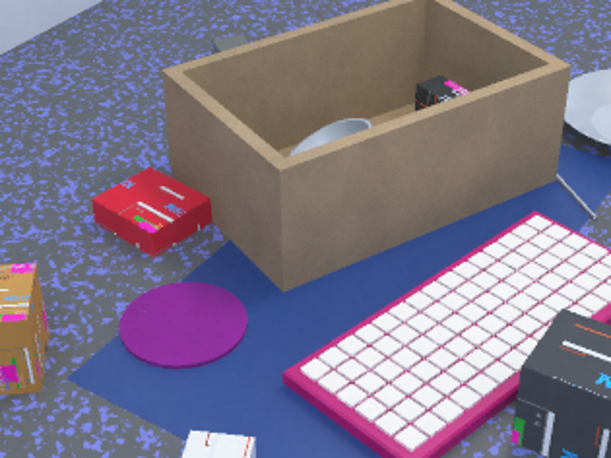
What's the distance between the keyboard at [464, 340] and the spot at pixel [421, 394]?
Somewhere around 69 millimetres.
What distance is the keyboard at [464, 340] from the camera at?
Depth: 858 millimetres.
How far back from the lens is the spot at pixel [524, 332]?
Its depth is about 867 millimetres.
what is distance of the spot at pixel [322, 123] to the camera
It's roughly 1124 millimetres from the lens.
